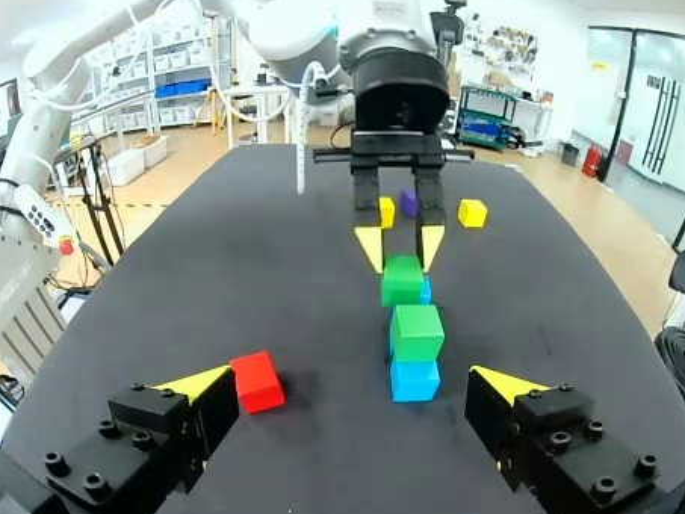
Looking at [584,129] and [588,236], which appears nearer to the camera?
[588,236]

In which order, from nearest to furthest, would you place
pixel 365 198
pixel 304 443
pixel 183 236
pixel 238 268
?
pixel 304 443
pixel 365 198
pixel 238 268
pixel 183 236

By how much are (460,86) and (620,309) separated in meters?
3.893

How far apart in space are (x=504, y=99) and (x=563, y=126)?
4.074 feet

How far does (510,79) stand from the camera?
3.450 metres

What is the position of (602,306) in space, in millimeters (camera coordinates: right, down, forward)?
(317, 60, 294)

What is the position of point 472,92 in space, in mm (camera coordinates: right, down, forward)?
(1567, -2039, 3338)

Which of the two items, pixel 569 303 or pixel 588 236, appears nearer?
pixel 569 303

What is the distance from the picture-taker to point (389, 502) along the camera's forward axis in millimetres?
154

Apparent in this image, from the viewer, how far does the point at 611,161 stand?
2964mm

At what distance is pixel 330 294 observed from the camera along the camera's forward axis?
313 mm

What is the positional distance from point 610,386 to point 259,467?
310 millimetres

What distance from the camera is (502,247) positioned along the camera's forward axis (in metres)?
0.390

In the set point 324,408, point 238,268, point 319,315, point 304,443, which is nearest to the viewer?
point 304,443

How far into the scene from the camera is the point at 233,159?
617 mm

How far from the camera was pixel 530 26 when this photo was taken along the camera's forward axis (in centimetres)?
292.6

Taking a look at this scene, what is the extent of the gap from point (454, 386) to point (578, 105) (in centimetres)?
520.6

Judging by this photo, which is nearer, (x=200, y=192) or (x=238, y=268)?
(x=238, y=268)

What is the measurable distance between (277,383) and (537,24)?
196.52 inches

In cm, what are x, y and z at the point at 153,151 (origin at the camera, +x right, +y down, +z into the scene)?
(-190.2, -104.5, 267.6)

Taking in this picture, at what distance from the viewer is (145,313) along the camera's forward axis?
27.5 centimetres

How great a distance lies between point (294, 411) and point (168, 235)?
0.999 feet

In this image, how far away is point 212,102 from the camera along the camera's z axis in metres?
3.576
